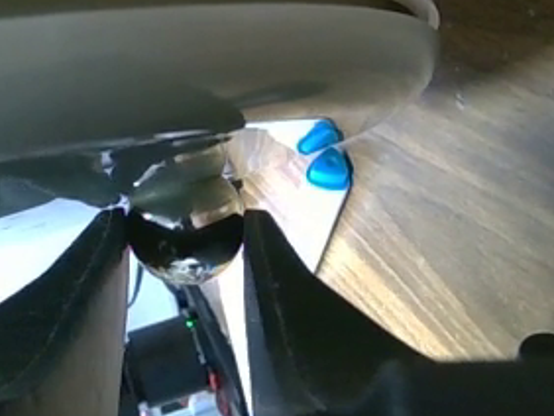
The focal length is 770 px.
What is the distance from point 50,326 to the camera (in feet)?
0.293

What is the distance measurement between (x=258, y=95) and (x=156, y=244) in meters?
0.064

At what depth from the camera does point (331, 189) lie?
0.227 metres

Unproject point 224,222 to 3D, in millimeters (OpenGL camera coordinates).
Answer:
(-10, -3, -143)

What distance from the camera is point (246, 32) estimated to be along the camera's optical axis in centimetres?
7.6

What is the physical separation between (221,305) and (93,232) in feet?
1.421

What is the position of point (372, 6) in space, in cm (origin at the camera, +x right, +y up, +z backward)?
(1.1, 2.3, -8.9)

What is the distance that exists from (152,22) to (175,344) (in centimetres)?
56.2

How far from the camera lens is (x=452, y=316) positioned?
19.2 centimetres

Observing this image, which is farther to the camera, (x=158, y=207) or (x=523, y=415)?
(x=158, y=207)

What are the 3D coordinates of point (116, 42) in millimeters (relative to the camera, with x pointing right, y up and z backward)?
(-15, 15, -70)

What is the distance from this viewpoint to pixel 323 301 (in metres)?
0.099

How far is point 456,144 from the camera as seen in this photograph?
163 millimetres

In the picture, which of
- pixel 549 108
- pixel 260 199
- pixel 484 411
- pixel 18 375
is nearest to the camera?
pixel 484 411

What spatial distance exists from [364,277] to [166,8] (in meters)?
0.181

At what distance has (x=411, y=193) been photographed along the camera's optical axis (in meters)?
0.192

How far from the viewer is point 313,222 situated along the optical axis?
274 millimetres

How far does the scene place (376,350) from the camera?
83 millimetres

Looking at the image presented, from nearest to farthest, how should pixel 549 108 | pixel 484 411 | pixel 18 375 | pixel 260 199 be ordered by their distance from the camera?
1. pixel 484 411
2. pixel 18 375
3. pixel 549 108
4. pixel 260 199

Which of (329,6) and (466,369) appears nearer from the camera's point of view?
(466,369)

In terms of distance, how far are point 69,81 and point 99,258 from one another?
0.049 m

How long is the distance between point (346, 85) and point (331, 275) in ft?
0.623

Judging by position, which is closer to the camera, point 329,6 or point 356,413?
point 356,413
